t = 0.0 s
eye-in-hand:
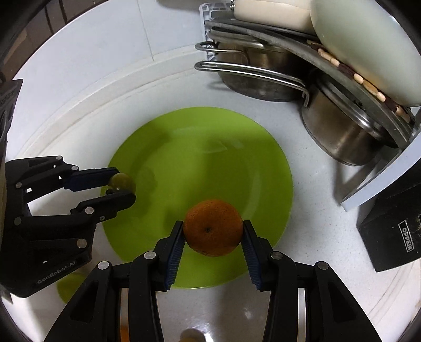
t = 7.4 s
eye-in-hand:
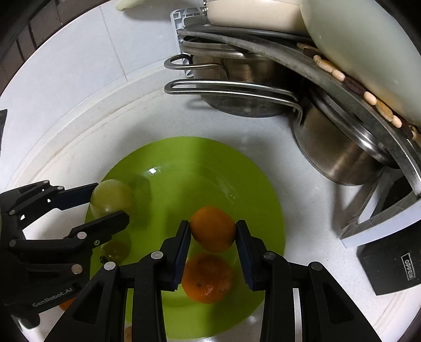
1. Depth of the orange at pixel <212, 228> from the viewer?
approx. 10.6cm
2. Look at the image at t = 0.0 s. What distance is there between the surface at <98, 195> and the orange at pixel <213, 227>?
approx. 18.2cm
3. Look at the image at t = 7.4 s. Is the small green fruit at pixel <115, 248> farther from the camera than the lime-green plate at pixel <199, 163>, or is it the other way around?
the lime-green plate
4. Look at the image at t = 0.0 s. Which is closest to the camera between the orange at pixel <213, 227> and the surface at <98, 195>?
the orange at pixel <213, 227>
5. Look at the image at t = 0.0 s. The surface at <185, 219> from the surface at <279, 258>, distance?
approx. 6.5cm
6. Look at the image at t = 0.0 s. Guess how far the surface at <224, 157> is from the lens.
approx. 19.2cm
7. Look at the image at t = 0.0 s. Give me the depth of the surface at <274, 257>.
approx. 7.1cm
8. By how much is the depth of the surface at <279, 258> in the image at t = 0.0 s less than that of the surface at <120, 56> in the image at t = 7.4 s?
13.7cm
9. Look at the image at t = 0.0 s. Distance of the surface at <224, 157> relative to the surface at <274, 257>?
approx. 13.9cm
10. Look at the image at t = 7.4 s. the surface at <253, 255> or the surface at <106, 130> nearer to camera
the surface at <253, 255>
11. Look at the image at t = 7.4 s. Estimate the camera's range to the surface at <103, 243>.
approx. 9.2cm
